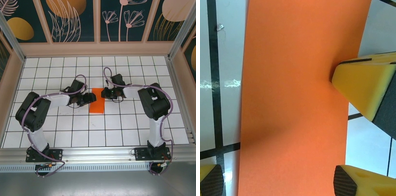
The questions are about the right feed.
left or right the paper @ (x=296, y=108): Right
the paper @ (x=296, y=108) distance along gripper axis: 4 centimetres
